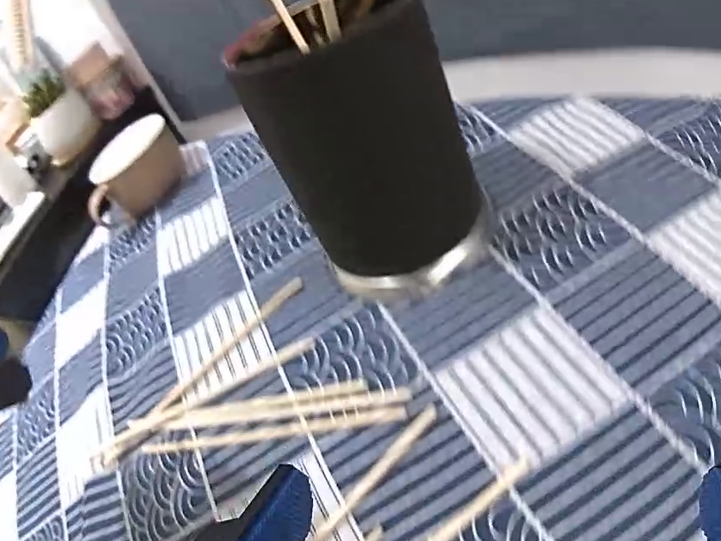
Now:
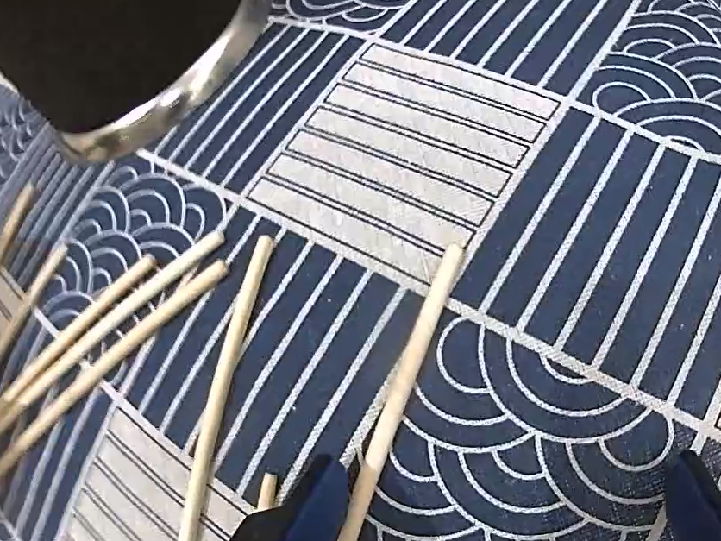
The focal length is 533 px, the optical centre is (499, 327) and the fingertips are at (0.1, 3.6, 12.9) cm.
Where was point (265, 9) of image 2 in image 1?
[489, 236]
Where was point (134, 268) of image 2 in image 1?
[353, 382]
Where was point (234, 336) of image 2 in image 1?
[393, 455]
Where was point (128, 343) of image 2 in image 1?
[335, 425]
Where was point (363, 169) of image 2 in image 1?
[503, 396]
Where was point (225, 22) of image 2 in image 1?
[459, 238]
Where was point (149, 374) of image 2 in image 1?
[341, 450]
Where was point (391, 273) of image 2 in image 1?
[491, 464]
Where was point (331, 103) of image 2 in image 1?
[503, 341]
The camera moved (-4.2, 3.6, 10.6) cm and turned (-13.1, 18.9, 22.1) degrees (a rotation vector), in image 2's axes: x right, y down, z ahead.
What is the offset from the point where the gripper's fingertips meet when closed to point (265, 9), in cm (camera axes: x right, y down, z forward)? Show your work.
Same point in image 1: (489, 236)
Lens distortion: too large to triangulate
Depth by eye ≈ 17.6 cm
Right of the camera ≈ -9.7 cm
Down from the camera ≈ -13.2 cm
Offset = (right, down, depth) - fingertips = (-9.7, -13.2, 17.6) - (0.1, 3.6, 12.9) = (-9.8, -16.8, 4.7) cm
Between the fingers? no
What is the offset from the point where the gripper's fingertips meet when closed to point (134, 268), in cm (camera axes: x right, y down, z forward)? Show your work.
Same point in image 1: (353, 382)
Lens distortion: too large to triangulate
Depth by eye ≈ 14.0 cm
Right of the camera ≈ -11.6 cm
Down from the camera ≈ -1.9 cm
Offset = (right, down, depth) - fingertips = (-11.6, -1.9, 14.0) - (0.1, 3.6, 12.9) = (-11.7, -5.5, 1.1) cm
Between the fingers? no
